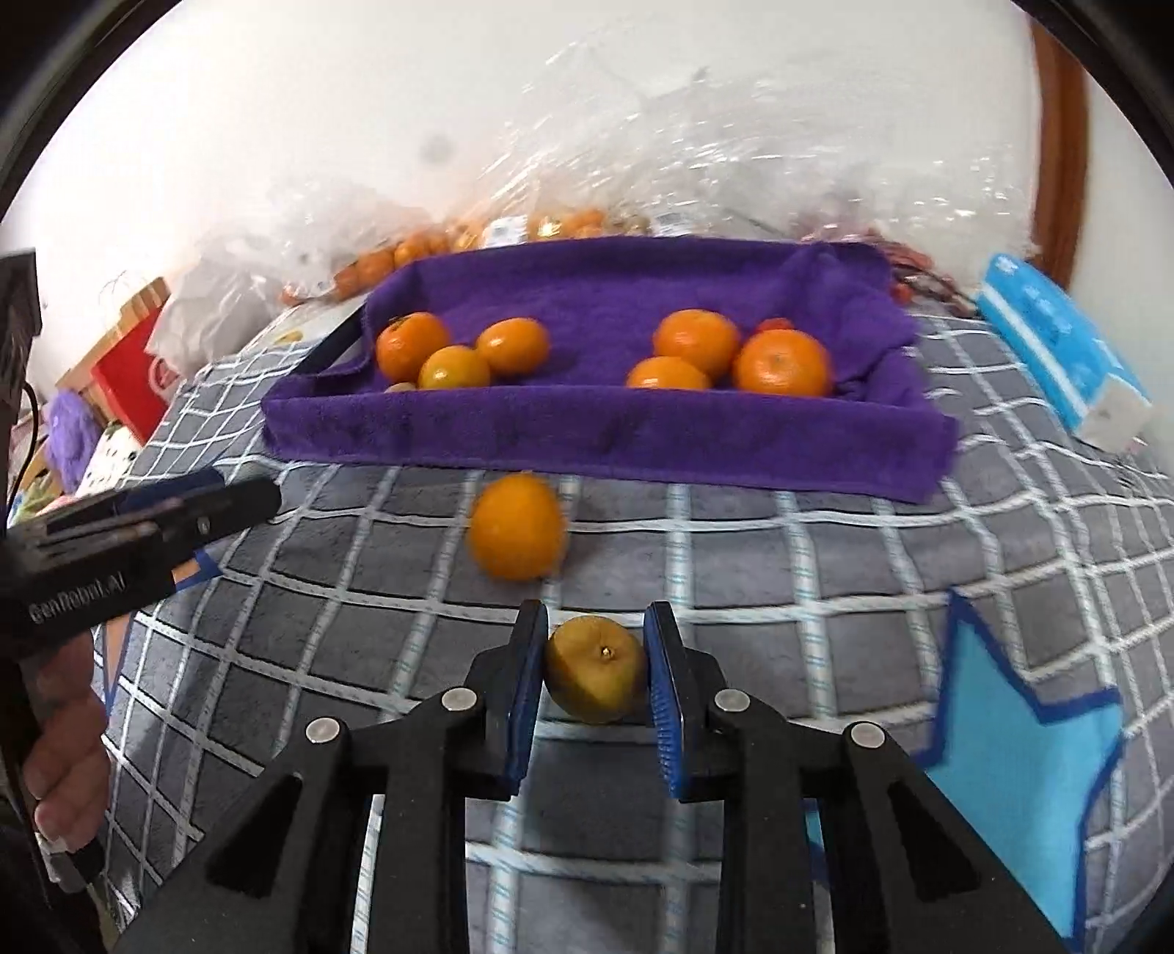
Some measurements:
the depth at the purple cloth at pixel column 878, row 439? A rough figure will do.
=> It's about 14 centimetres away.
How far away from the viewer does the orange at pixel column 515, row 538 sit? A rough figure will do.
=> It's about 14 centimetres away.
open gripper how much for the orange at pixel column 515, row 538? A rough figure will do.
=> Around 3 centimetres across.
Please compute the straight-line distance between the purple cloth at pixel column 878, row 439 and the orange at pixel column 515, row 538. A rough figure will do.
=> They're about 14 centimetres apart.
